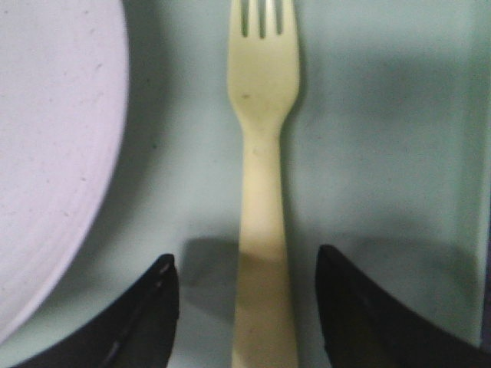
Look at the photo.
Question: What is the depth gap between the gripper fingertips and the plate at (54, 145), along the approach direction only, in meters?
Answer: Approximately 0.034 meters

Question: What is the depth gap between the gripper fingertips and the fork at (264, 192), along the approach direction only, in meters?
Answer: Approximately 0.018 meters

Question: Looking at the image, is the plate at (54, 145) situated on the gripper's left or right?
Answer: Left

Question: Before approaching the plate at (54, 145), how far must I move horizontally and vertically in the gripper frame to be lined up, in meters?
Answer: Left 0.071 meters; up 0.033 meters

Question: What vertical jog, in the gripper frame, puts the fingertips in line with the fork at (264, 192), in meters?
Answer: Up 0.021 meters

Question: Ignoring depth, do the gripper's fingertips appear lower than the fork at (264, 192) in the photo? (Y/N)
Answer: Y

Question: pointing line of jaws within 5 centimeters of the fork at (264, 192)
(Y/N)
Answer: Y

